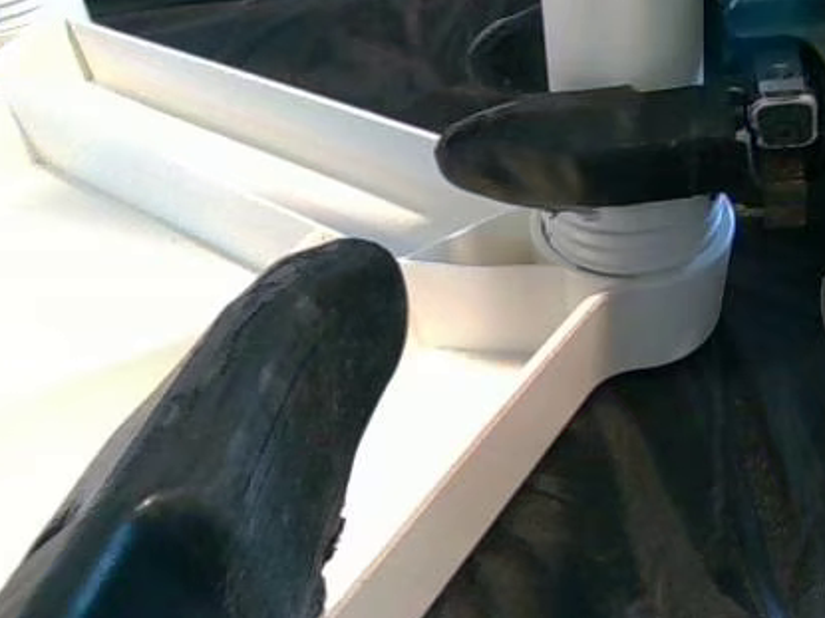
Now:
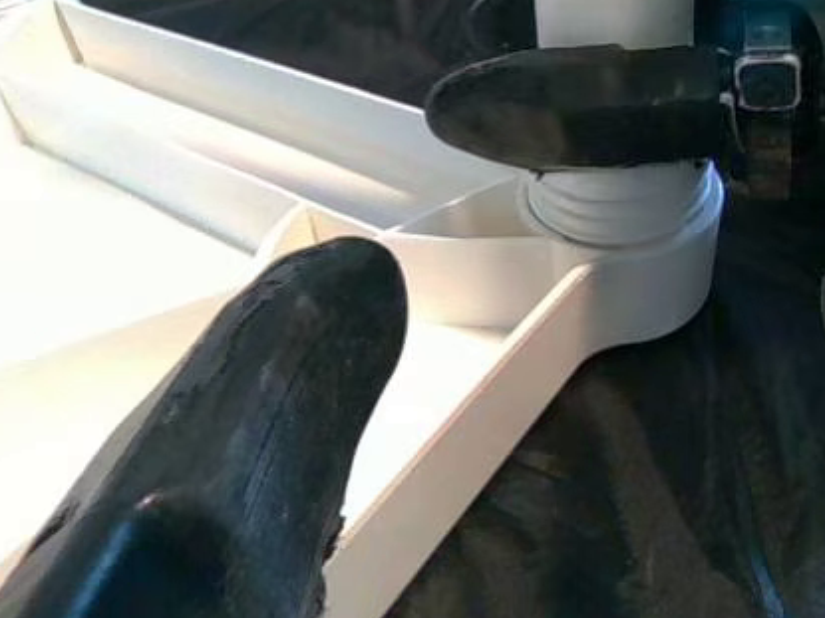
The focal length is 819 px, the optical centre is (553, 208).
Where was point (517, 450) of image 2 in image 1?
[531, 476]
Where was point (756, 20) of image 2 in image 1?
[766, 57]
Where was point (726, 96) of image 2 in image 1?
[742, 134]
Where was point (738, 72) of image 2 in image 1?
[755, 113]
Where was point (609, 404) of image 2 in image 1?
[619, 429]
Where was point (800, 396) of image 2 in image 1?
[805, 422]
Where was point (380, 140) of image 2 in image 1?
[390, 162]
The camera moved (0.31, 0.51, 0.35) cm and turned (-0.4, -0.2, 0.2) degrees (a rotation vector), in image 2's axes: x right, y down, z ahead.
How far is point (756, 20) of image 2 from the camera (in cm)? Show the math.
Same point in image 1: (766, 57)
Lens distortion: small
Corrected for the turn = (766, 57) rotated by (0.4, 0.2, -0.2) degrees = (769, 50)
Disparity in y = 50 - 20 = 30 px
Pixels from centre = 50 - 208 = -158 px
Depth = (focal length · move down - pixels from centre · move ahead) / disparity = (819 · 0.51 - (-158) · 0.35) / 30 = (417.69 - (-55.3)) / 30 = 472.99 / 30 = 15.8 cm
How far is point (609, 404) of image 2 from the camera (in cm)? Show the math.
Same point in image 1: (619, 429)
Lens distortion: small
Corrected for the turn = (619, 429) rotated by (0.4, 0.2, -0.2) degrees = (623, 423)
Disparity in y = 423 - 404 = 19 px
Pixels from centre = 423 - 208 = 215 px
Depth = (focal length · move down - pixels from centre · move ahead) / disparity = (819 · 0.51 - 215 · 0.35) / 19 = (417.69 - 75.25) / 19 = 342.44 / 19 = 18.0 cm
